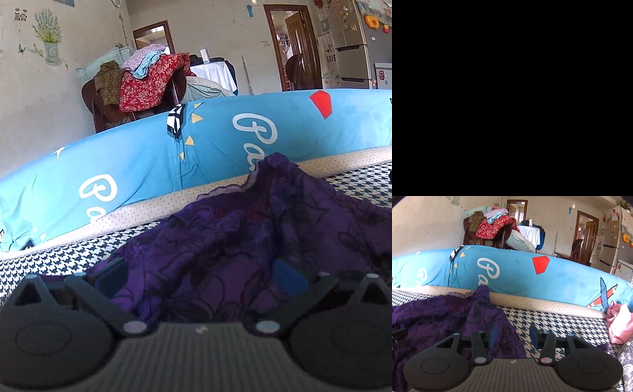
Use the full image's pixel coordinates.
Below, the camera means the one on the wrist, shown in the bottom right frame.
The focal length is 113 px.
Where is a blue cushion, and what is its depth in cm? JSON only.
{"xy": [520, 274], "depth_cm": 35.2}
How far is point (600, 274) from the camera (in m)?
0.34
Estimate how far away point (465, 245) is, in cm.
35.9
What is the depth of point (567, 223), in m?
2.70
